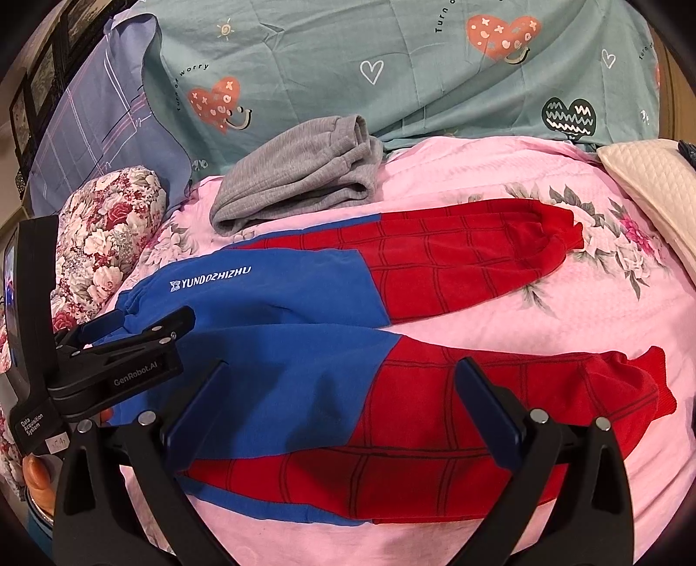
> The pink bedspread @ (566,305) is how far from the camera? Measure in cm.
roughly 17.3cm
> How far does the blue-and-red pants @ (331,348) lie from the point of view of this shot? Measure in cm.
roughly 19.0cm
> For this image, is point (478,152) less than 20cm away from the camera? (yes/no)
no
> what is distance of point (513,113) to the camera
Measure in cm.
roughly 35.1cm
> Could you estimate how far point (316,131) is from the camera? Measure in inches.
roughly 13.7in
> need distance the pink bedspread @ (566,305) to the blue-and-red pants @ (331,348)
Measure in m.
roughly 0.205m
